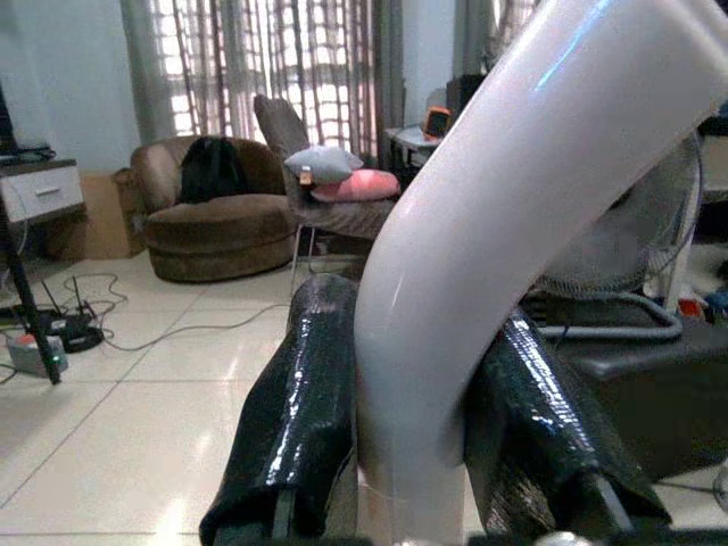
What's the distance to point (461, 382) from the camera position? Answer in cm. Answer: 7.0 cm.
What's the distance to point (672, 255) from the camera position? Answer in cm. Answer: 89.8 cm.
What's the distance to point (647, 366) from the camera position? Answer in cm. Answer: 81.6 cm.
What's the distance to point (643, 233) from the camera position? Answer in cm. Answer: 85.4 cm.
What's the distance to point (465, 314) from the camera position? Answer in cm. Answer: 6.5 cm.
What's the distance to point (646, 302) from the camera position? Answer in cm. Answer: 97.1 cm.
